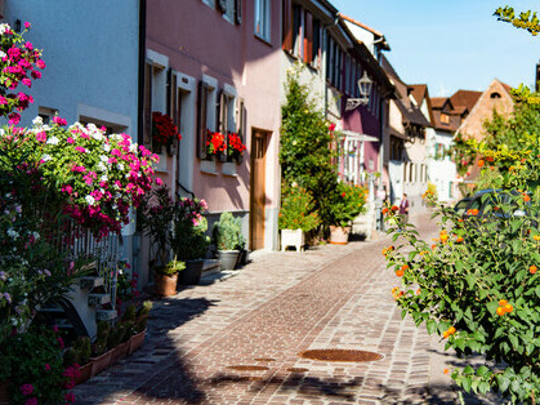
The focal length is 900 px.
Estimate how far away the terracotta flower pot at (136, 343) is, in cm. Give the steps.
Edges: (145, 330), (128, 354)
Actual size ≈ 27.9 cm
Apparent size = √((145 − 128)² + (354 − 330)²) = 29 px
Depth = focal length × actual size / apparent size = 900 × 27.9 / 29 = 865.9 cm
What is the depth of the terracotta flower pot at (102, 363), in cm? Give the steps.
Edges: (111, 350), (92, 375)
Actual size ≈ 26.4 cm
Apparent size = √((111 − 92)² + (375 − 350)²) = 31 px
Depth = focal length × actual size / apparent size = 900 × 26.4 / 31 = 766.5 cm
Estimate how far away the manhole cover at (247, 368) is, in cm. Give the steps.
Edges: (227, 367), (268, 367)
Actual size ≈ 36.4 cm
Apparent size = 268 − 227 = 41 px
Depth = focal length × actual size / apparent size = 900 × 36.4 / 41 = 799.0 cm
